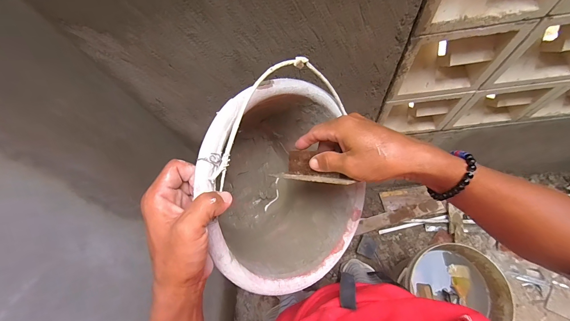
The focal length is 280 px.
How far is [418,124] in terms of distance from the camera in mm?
792

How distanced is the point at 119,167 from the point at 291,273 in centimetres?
38.4

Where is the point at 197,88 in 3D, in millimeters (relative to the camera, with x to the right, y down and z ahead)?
(-171, -140, 552)

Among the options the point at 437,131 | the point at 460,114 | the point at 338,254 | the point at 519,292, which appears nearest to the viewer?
the point at 338,254

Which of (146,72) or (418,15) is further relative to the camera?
(146,72)

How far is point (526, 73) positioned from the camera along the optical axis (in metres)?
0.585

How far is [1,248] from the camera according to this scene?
0.343 metres

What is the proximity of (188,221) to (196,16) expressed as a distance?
11.79 inches

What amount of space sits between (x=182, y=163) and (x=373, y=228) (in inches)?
44.57

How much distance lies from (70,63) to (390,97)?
58.7cm

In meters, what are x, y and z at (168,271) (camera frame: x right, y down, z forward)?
(-0.099, 0.095, 0.242)

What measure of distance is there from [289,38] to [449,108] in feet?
1.553

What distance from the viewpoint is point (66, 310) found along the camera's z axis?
43.0 cm

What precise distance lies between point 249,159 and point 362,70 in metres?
0.267

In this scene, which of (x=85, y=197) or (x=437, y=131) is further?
(x=437, y=131)

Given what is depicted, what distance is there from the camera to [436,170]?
279mm

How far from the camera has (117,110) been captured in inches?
20.49

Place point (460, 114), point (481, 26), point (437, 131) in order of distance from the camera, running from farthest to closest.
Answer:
point (437, 131)
point (460, 114)
point (481, 26)

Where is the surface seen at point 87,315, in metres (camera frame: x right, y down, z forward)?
(-0.325, 0.254, 0.468)

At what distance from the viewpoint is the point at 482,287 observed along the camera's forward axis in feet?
3.108

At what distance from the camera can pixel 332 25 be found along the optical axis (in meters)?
0.427

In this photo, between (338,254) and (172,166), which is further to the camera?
(338,254)

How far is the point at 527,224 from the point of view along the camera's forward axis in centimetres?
28.7
